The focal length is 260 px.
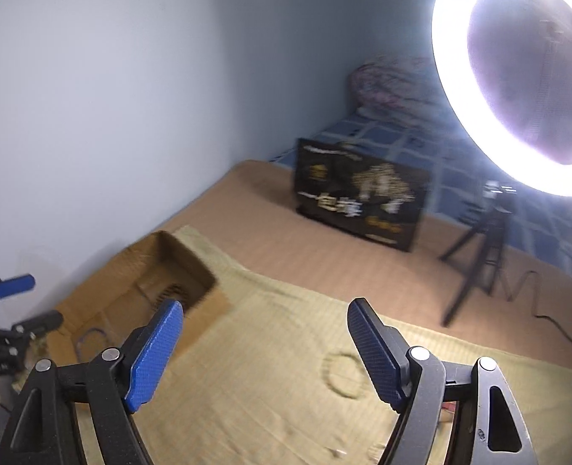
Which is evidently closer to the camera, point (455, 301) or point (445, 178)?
point (455, 301)

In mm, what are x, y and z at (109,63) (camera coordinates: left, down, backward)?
(284, -282, -284)

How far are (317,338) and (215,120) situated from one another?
485mm

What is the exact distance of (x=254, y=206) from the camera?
0.516m

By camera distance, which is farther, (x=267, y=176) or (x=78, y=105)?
(x=267, y=176)

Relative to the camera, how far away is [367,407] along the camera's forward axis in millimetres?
230

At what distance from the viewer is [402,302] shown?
13.25 inches

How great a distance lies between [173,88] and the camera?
1.342 ft

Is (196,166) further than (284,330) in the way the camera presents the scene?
Yes

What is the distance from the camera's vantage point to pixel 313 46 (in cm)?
69.1

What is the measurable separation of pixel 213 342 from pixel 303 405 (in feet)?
0.456

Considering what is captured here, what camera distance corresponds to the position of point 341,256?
0.411 metres

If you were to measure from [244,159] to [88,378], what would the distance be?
64.3cm

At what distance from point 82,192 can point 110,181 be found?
5.8 cm

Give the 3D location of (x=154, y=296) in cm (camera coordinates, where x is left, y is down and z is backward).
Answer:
(19.5, 9.6, -34.4)

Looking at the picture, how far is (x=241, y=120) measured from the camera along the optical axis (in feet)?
1.929

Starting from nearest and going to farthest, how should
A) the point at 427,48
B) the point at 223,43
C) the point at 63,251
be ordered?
the point at 63,251, the point at 223,43, the point at 427,48

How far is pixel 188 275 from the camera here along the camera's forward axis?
374 mm

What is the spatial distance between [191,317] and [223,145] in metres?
0.433

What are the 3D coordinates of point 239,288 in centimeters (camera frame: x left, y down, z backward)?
(6.8, 8.1, -36.7)

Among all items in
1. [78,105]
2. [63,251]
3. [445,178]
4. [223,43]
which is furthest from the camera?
[445,178]

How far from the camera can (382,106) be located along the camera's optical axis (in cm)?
90.9

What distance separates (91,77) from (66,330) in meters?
0.411
